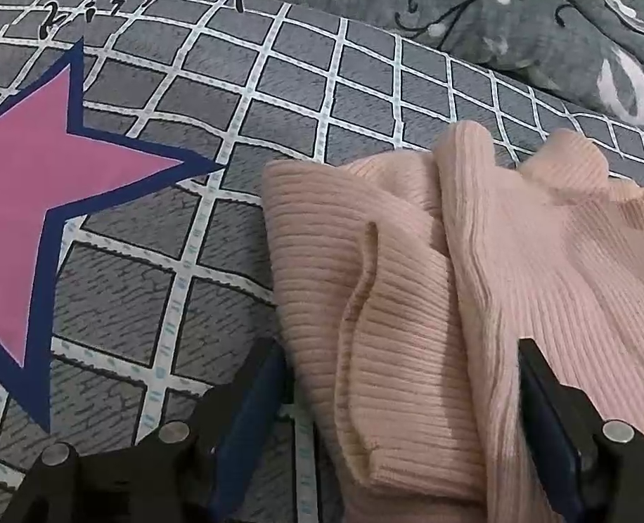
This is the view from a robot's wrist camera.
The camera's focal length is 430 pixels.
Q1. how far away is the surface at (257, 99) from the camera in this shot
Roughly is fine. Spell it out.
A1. twenty-one centimetres

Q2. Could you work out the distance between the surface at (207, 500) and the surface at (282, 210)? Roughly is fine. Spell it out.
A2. nine centimetres

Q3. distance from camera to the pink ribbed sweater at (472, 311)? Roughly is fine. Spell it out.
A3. eleven centimetres

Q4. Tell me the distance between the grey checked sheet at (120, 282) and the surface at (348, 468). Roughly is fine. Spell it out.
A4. eight centimetres

